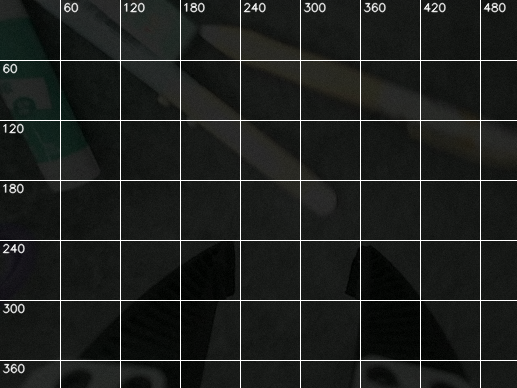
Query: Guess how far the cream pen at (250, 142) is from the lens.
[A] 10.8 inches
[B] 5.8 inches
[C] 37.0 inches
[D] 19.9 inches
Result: B
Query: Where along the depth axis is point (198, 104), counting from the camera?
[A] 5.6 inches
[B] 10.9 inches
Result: A
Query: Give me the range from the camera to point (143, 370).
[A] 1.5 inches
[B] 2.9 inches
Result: B
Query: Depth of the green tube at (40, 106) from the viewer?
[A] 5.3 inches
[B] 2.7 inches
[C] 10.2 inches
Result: A
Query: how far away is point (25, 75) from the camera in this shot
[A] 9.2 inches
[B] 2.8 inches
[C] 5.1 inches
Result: C
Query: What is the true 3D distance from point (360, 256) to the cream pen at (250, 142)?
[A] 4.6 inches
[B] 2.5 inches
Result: B
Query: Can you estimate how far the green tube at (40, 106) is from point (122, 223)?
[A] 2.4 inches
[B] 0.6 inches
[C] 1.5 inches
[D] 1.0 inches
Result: A
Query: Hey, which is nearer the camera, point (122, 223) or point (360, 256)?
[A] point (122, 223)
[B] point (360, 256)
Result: B
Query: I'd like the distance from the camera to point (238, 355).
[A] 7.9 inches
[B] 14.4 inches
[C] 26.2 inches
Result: A
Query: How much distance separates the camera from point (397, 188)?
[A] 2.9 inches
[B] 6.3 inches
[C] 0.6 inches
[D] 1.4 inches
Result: B
